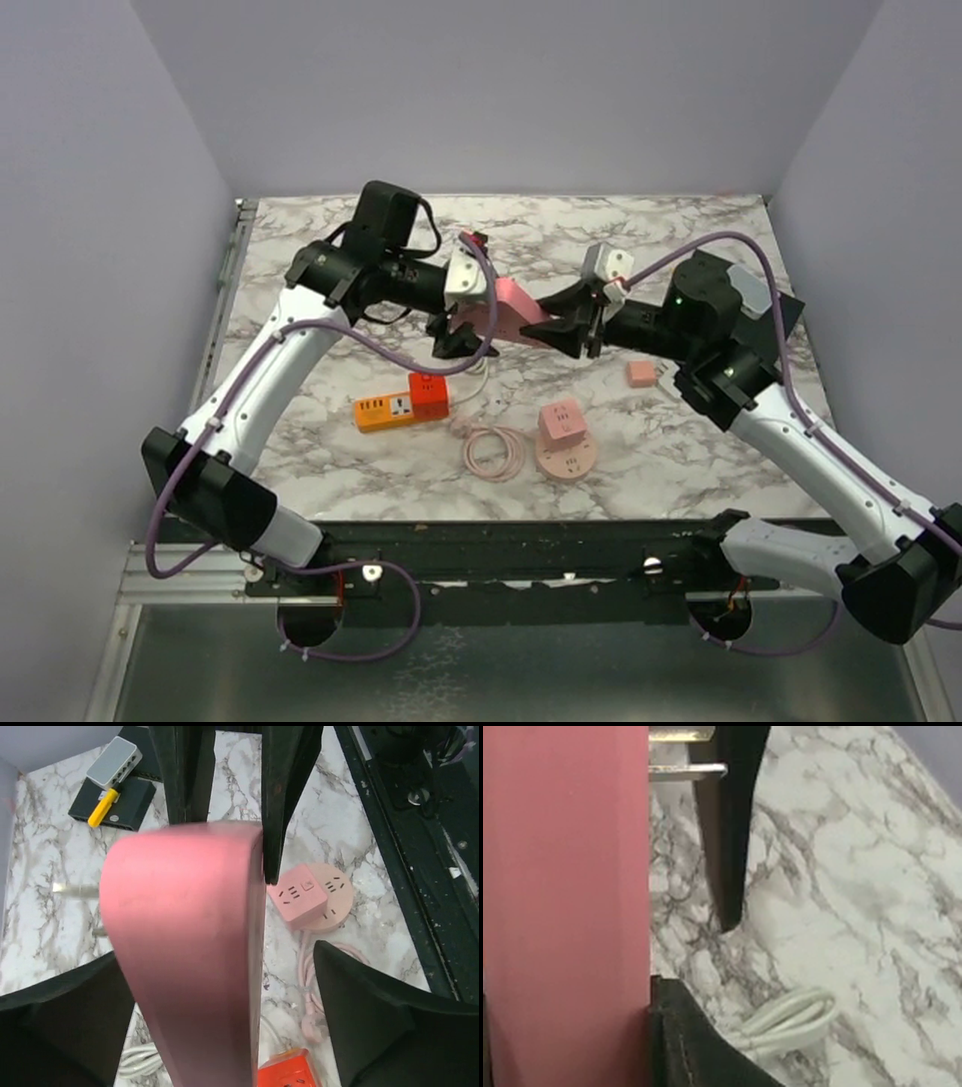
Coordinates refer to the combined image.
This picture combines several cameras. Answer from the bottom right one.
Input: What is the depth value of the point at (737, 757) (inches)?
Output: 6.5
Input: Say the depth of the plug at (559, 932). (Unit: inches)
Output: 4.7
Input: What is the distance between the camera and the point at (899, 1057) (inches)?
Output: 22.2
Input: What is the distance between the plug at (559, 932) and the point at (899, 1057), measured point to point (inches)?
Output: 19.1
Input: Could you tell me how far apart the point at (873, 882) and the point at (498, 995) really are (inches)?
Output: 22.7
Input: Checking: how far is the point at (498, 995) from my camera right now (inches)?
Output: 4.7
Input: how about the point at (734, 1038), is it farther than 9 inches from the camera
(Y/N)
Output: Y
